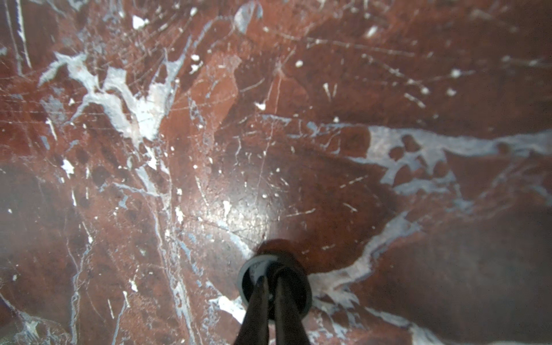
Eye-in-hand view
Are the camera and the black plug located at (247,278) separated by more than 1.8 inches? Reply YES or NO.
YES

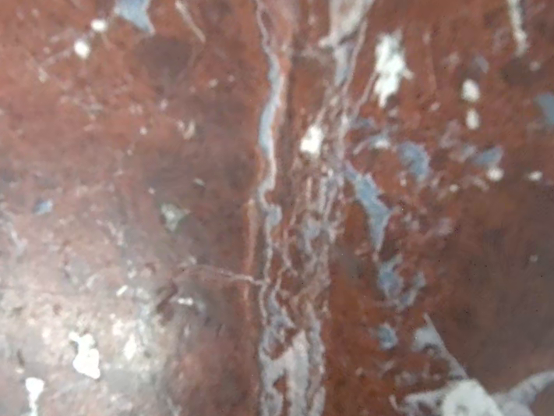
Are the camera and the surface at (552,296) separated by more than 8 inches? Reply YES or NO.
NO

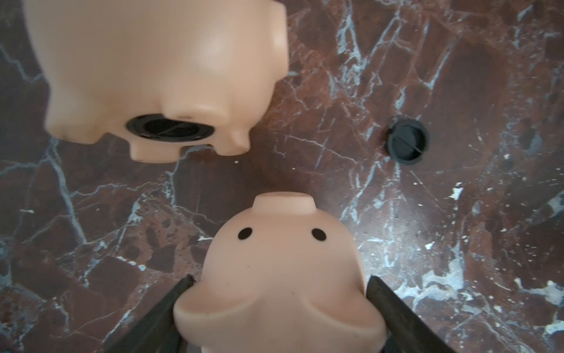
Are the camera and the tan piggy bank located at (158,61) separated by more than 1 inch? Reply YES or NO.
YES

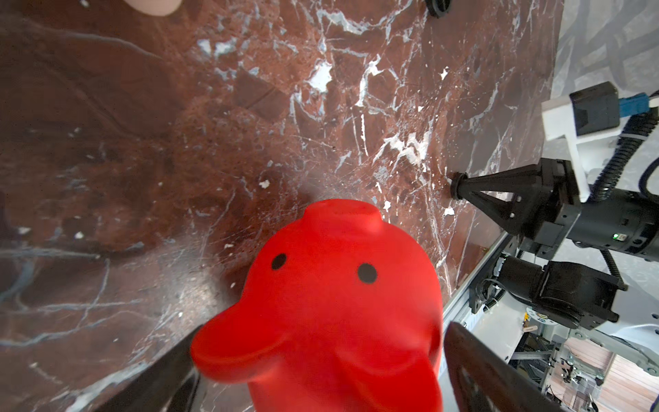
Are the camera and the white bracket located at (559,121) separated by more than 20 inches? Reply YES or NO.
NO

